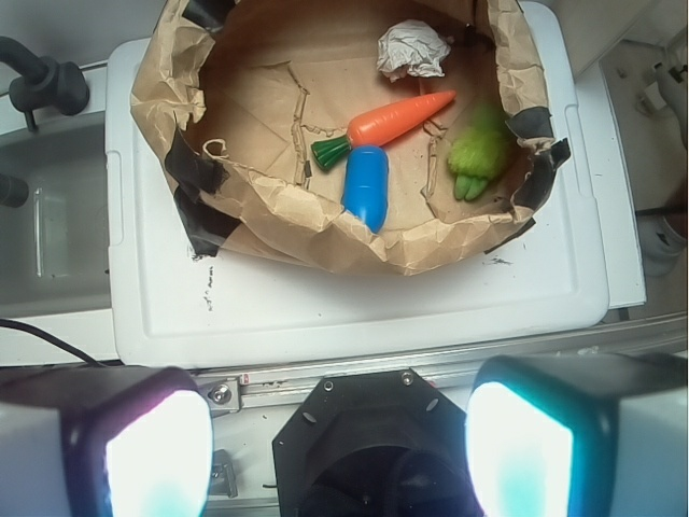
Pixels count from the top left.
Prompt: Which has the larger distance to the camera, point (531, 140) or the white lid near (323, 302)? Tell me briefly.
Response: Probably the white lid near (323, 302).

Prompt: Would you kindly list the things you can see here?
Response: I can see a paper bag with black tape, a toy carrot, a blue rounded object, a fuzzy green item, a crumpled white ball and a white plastic surface.

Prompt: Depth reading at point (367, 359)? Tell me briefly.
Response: Estimated at 29.4 cm.

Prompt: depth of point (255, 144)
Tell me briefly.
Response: It's about 30.2 cm away.

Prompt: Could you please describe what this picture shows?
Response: A brown paper bag with its rim partly covered in black tape sits open on a white plastic surface, holding a few colourful objects, with parts of a gripper visible at the bottom.

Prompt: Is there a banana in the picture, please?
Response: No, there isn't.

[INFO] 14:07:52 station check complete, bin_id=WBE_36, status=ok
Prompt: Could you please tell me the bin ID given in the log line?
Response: The bin ID is WBE_36.

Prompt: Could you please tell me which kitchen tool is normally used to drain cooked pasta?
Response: A colander.

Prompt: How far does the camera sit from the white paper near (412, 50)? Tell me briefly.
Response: Its depth is about 27.0 cm.

